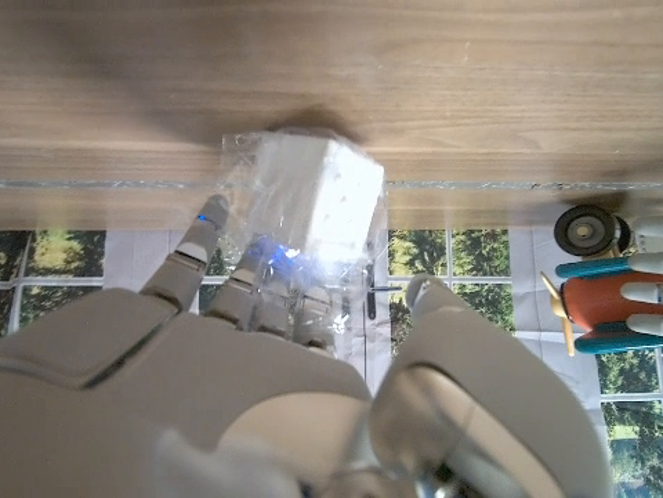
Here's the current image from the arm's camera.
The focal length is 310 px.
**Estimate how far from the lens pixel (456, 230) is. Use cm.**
57.3 cm

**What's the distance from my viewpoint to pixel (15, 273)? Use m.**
0.481 m

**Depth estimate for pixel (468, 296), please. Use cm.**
56.4 cm

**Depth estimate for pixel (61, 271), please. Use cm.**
48.1 cm

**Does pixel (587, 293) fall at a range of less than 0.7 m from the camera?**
yes

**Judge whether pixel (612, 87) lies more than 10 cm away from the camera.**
yes

